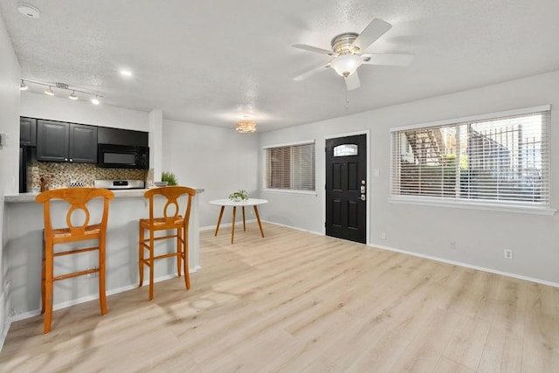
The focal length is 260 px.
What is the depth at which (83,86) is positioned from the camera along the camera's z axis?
11.3ft

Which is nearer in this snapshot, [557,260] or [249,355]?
[249,355]

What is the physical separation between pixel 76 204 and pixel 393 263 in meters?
3.69

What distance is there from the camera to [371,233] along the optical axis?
450 cm

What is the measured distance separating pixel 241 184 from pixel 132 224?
384cm

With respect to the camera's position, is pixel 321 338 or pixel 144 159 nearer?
pixel 321 338

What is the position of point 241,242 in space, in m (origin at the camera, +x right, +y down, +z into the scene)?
(-0.69, 1.01, 4.66)

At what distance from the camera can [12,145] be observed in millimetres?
2451

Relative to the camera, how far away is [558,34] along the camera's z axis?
2123mm

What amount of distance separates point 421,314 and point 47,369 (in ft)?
9.13

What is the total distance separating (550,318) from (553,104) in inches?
89.6

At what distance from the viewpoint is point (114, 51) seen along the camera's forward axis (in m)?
2.49

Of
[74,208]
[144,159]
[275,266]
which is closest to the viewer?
[74,208]

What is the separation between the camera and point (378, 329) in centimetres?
204

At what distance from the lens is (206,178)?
5.87m

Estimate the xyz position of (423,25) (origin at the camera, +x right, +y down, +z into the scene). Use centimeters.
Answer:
(112, -126, 201)

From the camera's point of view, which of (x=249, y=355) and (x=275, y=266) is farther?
(x=275, y=266)

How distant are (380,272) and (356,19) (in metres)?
2.77

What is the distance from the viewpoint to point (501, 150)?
3240mm

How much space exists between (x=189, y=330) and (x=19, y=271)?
5.07ft

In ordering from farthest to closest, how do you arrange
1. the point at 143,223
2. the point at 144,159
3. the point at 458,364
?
1. the point at 144,159
2. the point at 143,223
3. the point at 458,364

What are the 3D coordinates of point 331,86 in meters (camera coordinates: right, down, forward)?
(0.69, -1.32, 3.42)

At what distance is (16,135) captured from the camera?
2.59 m
